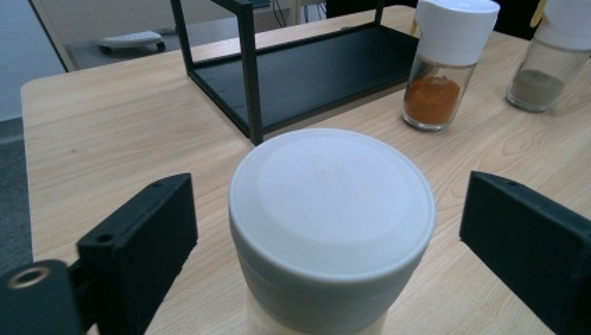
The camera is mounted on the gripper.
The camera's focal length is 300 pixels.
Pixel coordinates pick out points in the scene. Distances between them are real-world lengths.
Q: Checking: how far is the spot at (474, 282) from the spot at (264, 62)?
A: 422 millimeters
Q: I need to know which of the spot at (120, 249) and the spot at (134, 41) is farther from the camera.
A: The spot at (134, 41)
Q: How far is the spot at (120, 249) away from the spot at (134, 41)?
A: 2289 millimeters
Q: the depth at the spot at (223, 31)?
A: 2290 millimeters
